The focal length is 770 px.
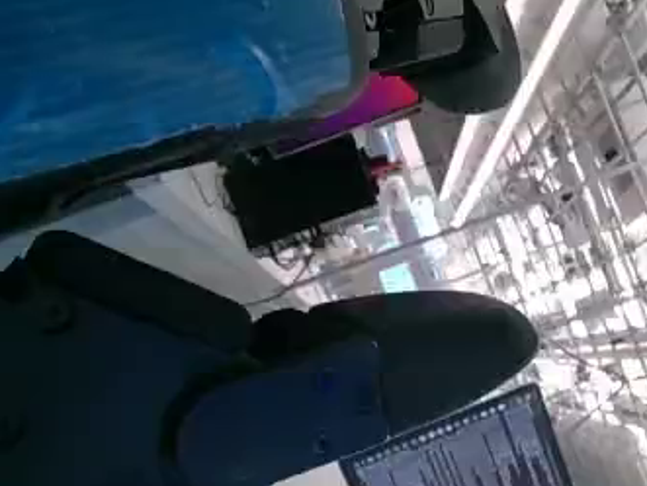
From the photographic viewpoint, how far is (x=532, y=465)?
118.9 centimetres

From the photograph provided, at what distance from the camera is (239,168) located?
193.8 cm

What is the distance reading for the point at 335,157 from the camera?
6.319ft

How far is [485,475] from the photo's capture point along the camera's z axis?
1.20 m
